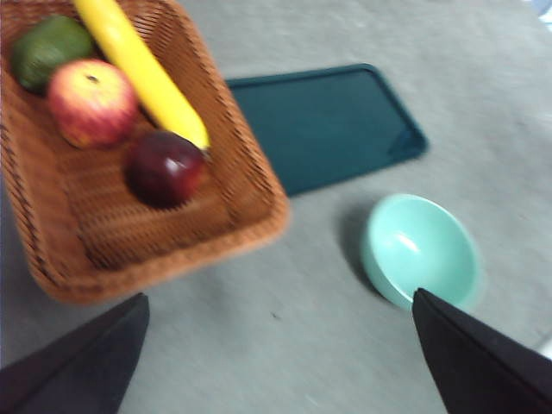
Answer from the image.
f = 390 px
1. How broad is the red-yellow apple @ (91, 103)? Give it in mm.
67
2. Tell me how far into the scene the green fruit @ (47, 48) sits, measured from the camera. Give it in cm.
33.5
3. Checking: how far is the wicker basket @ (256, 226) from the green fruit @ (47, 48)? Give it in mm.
234
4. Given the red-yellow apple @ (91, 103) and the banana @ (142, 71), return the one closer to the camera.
red-yellow apple
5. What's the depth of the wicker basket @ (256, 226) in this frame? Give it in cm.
32.6
